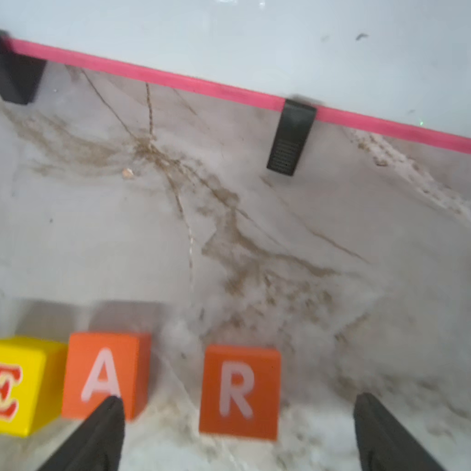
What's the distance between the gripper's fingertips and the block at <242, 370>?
~24 millimetres.
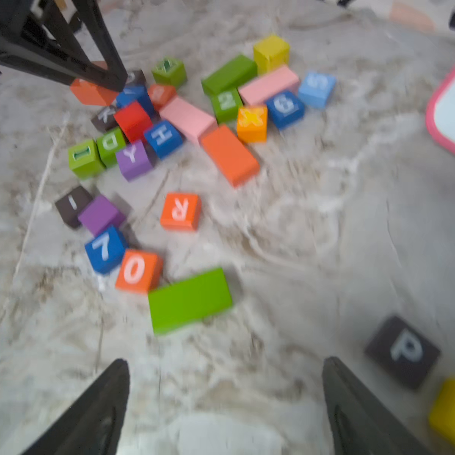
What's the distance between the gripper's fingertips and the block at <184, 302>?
~97 millimetres.
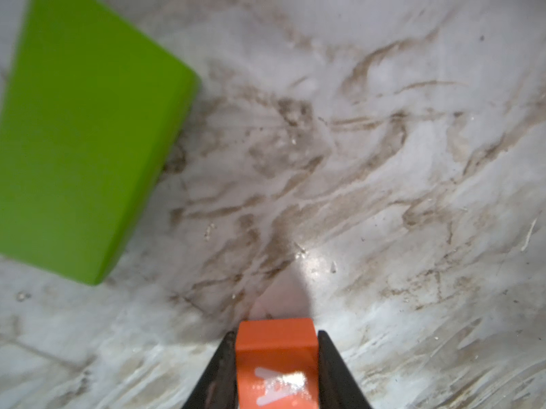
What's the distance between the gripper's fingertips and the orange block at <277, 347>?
~17 millimetres.
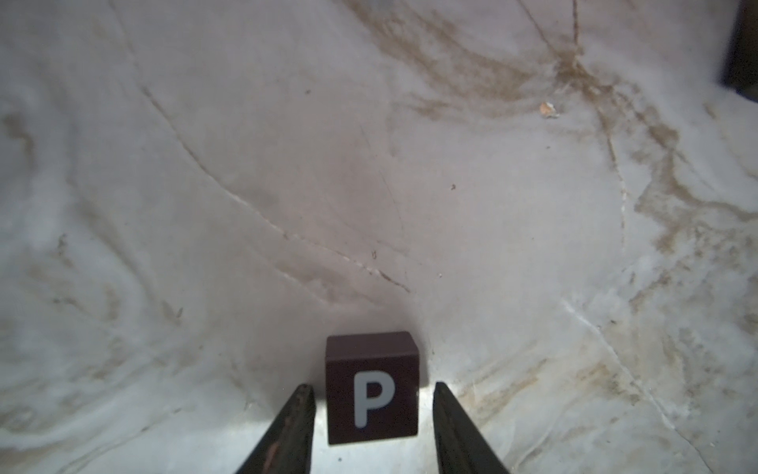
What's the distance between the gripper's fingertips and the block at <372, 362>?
~23 millimetres.
